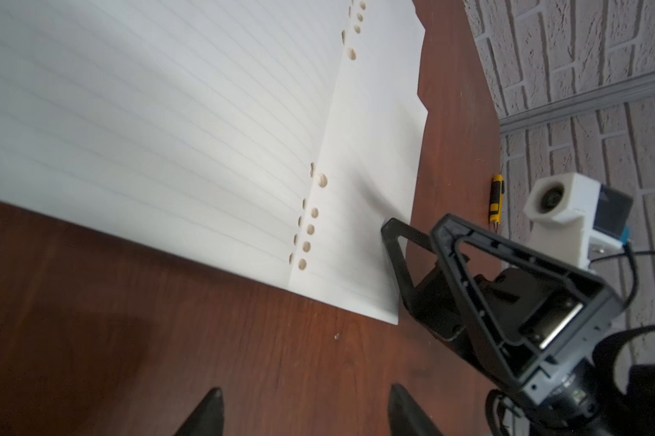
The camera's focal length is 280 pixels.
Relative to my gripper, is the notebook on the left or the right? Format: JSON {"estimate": "left"}
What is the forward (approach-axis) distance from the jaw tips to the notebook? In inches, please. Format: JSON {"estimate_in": 2.7}
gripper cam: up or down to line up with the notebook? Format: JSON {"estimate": "up"}
